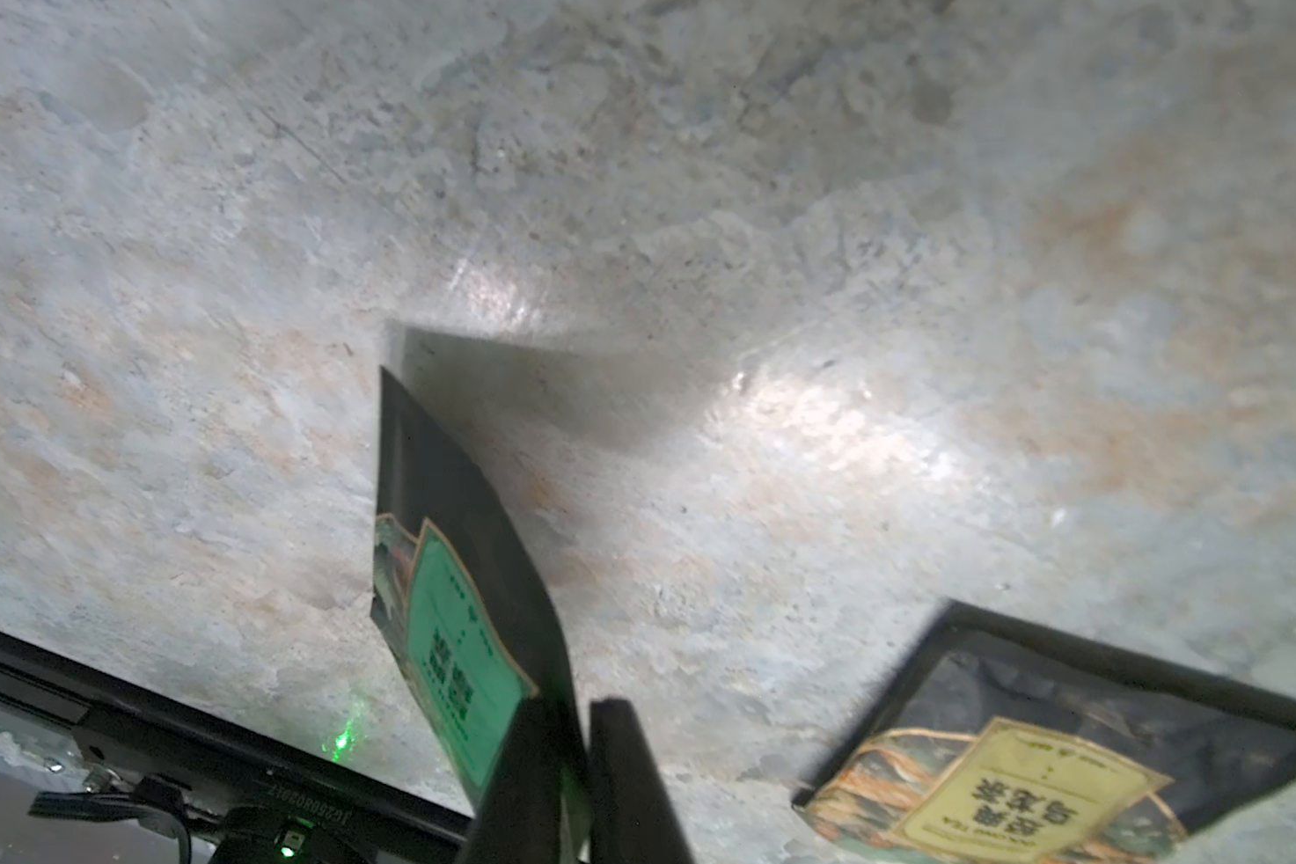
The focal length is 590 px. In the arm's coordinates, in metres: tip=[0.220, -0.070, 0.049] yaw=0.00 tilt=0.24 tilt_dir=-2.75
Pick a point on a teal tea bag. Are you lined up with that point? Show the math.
Teal tea bag: at (461, 641)
Going straight down, the gripper lands at: (615, 530)
Gap right in the picture ≈ -0.023 m
Gap up in the picture ≈ 0.003 m
Picture right, in the arm's axes = (cos(yaw), sin(yaw)) = (cos(0.00), sin(0.00)) = (1.000, 0.000)
Picture up, in the arm's axes = (-sin(yaw), cos(yaw)) = (0.000, 1.000)
Move = gap right × picture right + gap up × picture up = -0.023 × (1.000, 0.000) + 0.003 × (0.000, 1.000) = (-0.023, 0.003) m
New position = tip + move = (0.220, -0.070) + (-0.023, 0.003) = (0.197, -0.067) m
Length of the move = √((-0.023)² + 0.003²) = 0.023 m
Lined up (within 0.02 m)? 0.023 ≥ 0.02, so no
